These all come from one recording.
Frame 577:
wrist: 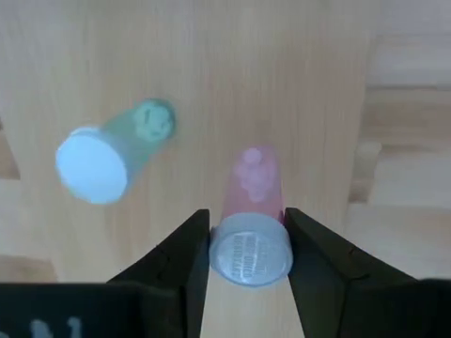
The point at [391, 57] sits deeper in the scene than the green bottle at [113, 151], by 7.0 cm.
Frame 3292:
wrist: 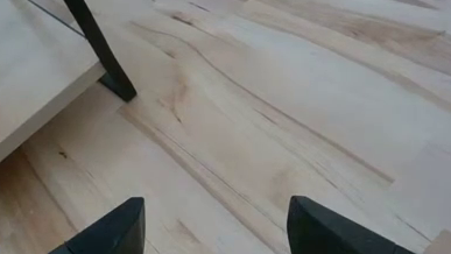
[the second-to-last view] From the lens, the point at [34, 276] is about 29.4 cm away.
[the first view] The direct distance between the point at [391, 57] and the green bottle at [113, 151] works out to 15.5 cm.
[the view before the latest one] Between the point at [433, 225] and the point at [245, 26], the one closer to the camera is the point at [245, 26].
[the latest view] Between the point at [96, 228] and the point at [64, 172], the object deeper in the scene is the point at [64, 172].
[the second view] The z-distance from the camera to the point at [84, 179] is 25.4 cm.
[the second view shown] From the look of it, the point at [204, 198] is 22.7 cm from the camera.
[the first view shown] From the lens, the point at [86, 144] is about 9.8 cm away.
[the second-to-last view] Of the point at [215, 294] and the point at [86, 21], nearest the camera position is the point at [86, 21].
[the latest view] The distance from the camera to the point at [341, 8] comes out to 30.2 cm.
